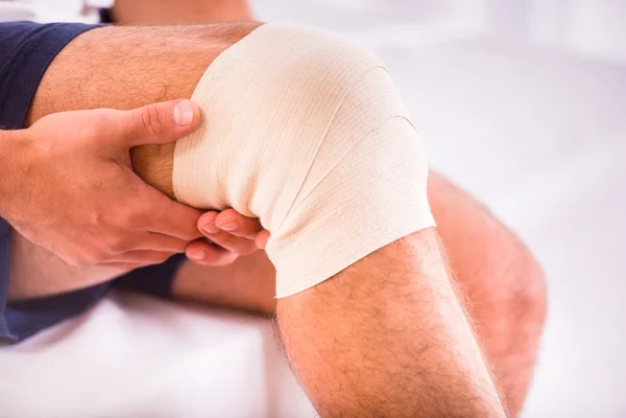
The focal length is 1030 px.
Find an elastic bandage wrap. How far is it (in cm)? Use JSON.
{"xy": [305, 152], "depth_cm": 70.6}
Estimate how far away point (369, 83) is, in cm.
72.9
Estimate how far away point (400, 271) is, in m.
0.683
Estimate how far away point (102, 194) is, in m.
0.775
